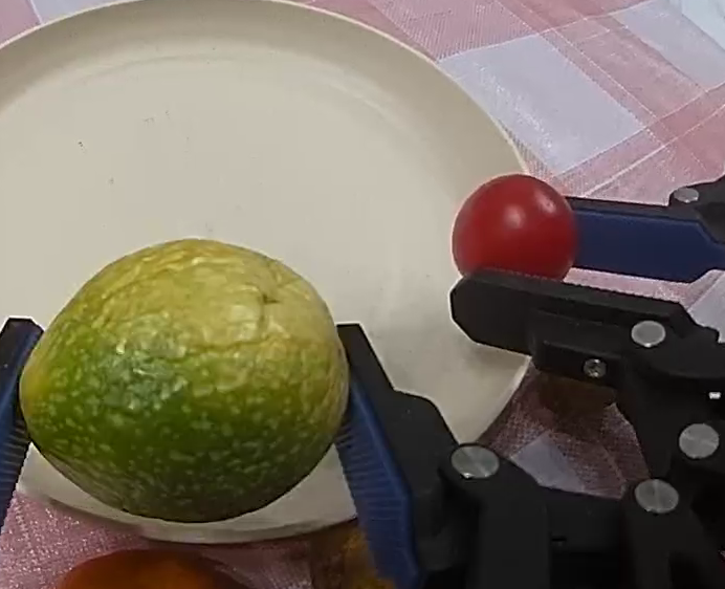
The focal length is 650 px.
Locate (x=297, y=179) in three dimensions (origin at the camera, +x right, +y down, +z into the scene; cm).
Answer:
(-2.1, -3.7, 20.8)

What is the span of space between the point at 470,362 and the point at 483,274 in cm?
4.1

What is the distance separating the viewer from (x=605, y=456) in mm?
179

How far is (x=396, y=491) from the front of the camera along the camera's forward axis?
0.086 metres

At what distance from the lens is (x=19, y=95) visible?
193 millimetres

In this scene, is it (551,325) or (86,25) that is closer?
(551,325)

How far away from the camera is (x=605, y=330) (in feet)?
0.422

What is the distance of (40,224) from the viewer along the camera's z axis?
17.5 cm

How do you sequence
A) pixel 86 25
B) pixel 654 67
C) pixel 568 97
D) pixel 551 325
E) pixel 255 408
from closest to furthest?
pixel 255 408 → pixel 551 325 → pixel 86 25 → pixel 568 97 → pixel 654 67

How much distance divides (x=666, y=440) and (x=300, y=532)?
2.88 inches

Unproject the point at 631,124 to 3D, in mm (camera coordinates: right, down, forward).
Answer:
(129, -70, 275)

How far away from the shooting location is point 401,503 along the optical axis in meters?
0.084

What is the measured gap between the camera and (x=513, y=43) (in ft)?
0.966

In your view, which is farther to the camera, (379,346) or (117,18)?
(117,18)

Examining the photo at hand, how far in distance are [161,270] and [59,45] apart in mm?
160

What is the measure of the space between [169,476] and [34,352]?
0.098ft

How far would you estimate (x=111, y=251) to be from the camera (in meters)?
0.177
